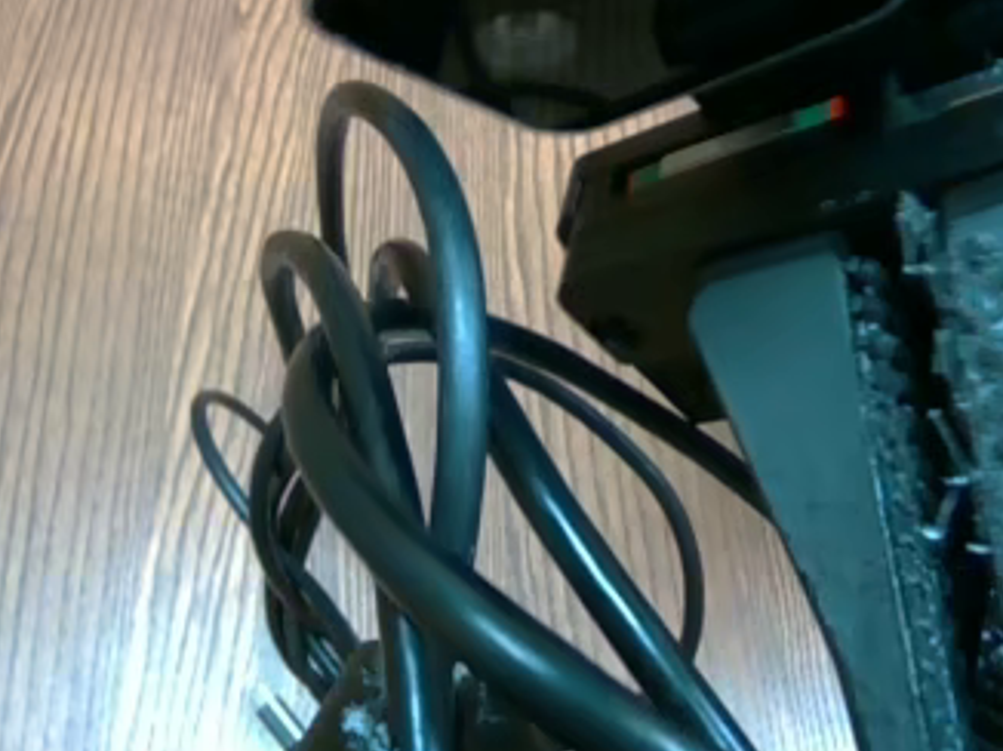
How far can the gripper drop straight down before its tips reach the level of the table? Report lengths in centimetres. 35cm.
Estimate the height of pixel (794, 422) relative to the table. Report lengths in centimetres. 35cm.
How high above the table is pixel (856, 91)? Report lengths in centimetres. 36cm.
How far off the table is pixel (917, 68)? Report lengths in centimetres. 37cm.
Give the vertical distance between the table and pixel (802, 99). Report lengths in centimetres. 36cm.
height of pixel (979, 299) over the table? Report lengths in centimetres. 37cm.
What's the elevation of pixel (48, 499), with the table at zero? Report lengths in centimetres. 0cm.
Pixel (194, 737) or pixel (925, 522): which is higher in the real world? Pixel (925, 522).
